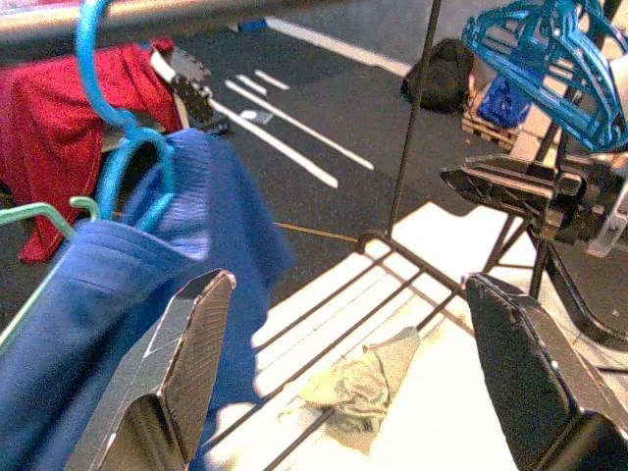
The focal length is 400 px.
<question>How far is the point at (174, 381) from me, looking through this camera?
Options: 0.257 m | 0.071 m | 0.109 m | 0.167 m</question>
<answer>0.071 m</answer>
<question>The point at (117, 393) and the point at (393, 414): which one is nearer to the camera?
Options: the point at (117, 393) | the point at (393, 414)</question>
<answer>the point at (117, 393)</answer>
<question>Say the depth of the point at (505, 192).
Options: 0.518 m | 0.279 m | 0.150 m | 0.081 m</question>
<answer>0.279 m</answer>
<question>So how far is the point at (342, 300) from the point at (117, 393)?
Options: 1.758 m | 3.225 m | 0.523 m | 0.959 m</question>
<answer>0.959 m</answer>
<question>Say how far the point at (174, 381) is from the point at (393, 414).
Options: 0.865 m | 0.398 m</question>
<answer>0.865 m</answer>
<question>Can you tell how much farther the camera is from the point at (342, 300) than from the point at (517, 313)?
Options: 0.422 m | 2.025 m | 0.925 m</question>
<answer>0.925 m</answer>
